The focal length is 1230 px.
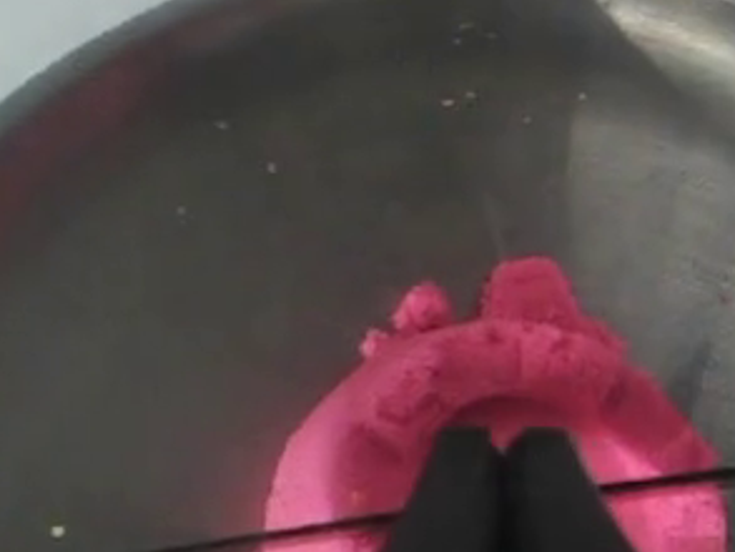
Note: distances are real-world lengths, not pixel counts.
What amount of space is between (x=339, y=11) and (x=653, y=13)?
0.205ft

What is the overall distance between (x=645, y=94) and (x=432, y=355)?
8.1 centimetres

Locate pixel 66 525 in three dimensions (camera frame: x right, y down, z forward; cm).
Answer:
(-4.2, 3.5, 18.4)

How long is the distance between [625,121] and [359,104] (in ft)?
0.174

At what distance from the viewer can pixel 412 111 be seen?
0.707 ft

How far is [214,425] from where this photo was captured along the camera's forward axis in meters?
0.194

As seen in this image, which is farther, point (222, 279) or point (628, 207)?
point (628, 207)

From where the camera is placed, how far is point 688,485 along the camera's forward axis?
184 mm

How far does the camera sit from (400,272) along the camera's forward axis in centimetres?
20.9

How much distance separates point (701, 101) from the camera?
233mm

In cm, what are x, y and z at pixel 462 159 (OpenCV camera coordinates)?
(1.7, -2.1, 21.8)

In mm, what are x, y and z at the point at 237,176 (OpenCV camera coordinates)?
(-21, -16, 203)

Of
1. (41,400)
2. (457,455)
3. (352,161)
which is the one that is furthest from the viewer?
(352,161)

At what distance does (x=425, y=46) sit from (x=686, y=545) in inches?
3.72

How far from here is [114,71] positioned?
194mm

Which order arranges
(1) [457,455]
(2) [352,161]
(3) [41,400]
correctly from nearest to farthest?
1. (1) [457,455]
2. (3) [41,400]
3. (2) [352,161]

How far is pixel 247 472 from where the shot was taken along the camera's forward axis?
19.4 centimetres

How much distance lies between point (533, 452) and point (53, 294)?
101 millimetres

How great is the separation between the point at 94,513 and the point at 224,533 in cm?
1.9

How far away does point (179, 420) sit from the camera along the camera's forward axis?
192 millimetres

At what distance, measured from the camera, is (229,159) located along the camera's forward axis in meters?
0.203

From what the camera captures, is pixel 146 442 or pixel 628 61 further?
pixel 628 61

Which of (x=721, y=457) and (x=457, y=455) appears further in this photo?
(x=721, y=457)
